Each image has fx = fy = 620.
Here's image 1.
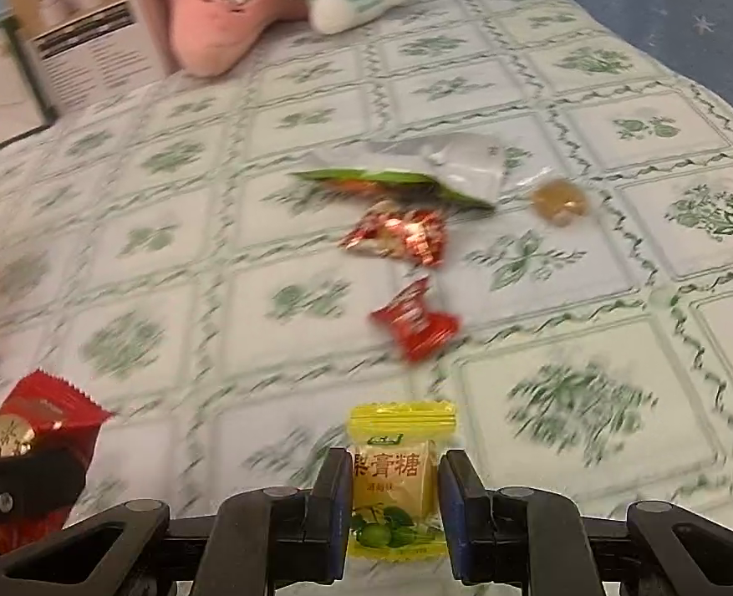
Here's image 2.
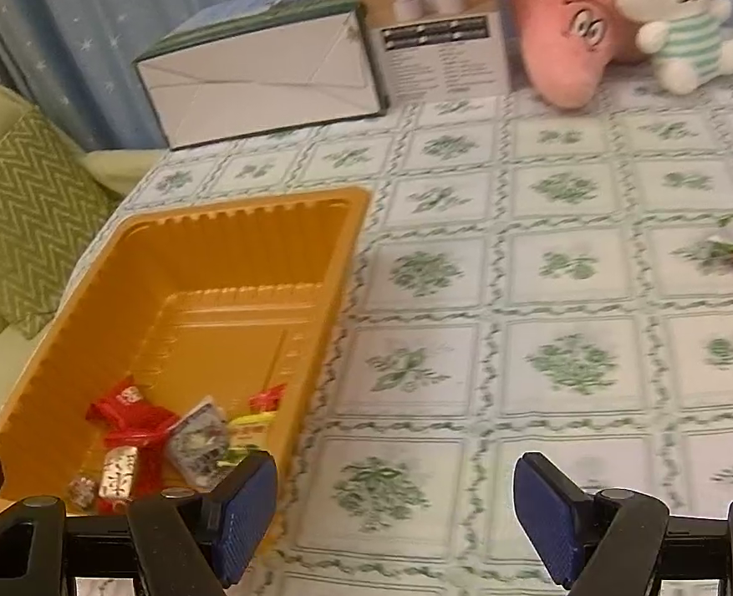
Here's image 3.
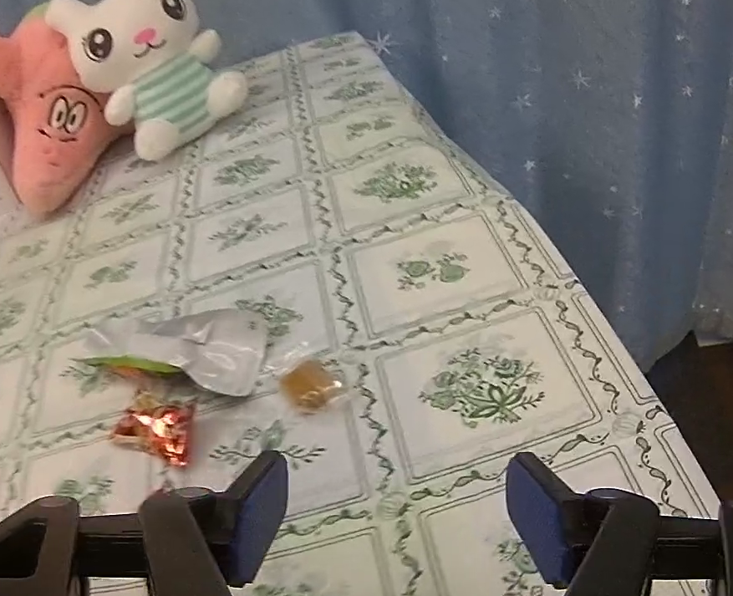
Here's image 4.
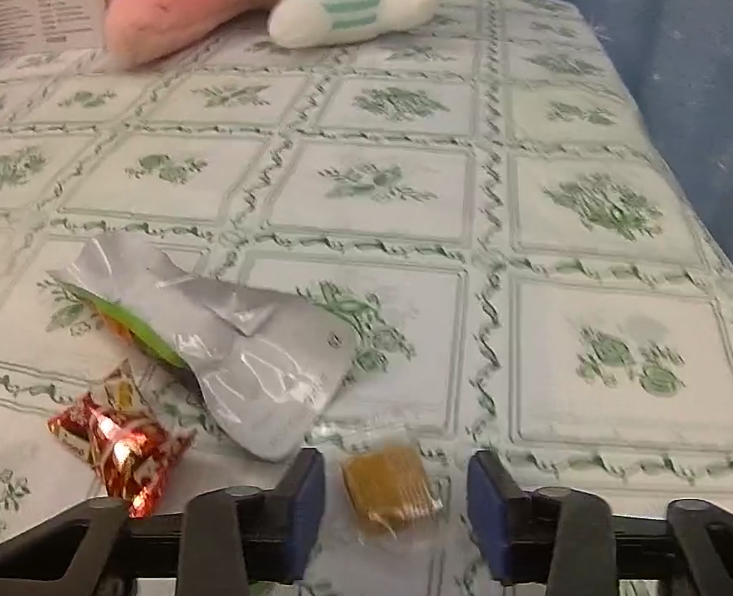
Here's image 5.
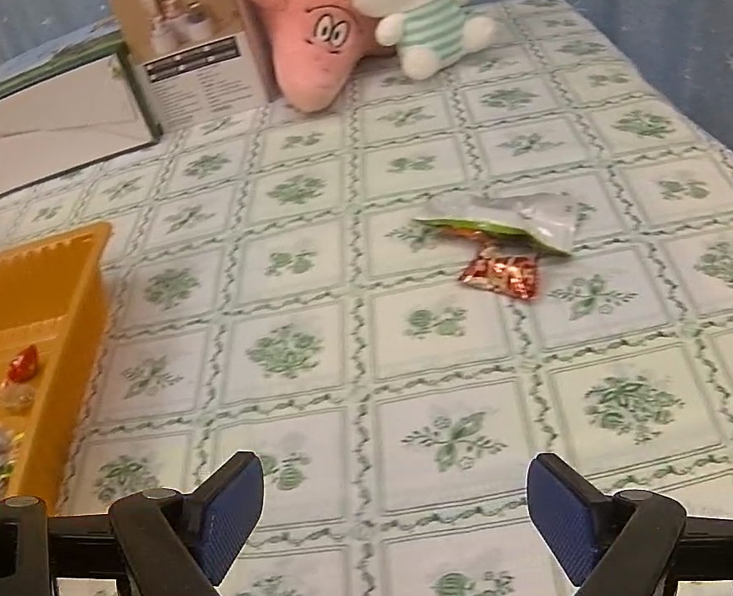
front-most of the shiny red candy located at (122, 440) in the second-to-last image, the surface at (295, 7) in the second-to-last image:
shiny red candy located at (122, 440) in the second-to-last image
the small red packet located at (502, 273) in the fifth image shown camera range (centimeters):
39
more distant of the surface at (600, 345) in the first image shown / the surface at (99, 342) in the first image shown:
surface at (99, 342) in the first image shown
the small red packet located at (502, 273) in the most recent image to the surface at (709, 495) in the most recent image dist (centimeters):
19
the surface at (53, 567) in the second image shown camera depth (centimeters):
7
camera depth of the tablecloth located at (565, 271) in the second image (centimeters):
41
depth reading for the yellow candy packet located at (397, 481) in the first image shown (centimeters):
14
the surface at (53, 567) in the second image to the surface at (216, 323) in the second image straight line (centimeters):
40
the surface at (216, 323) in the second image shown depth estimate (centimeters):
46
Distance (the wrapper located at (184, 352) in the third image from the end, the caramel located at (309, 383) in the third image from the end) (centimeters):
7
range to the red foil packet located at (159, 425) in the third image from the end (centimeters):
28
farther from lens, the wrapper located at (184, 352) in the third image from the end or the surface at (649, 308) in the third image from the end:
surface at (649, 308) in the third image from the end
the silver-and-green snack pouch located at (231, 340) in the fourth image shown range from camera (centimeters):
19
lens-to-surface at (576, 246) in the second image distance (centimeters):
42
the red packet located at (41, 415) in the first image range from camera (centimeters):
18
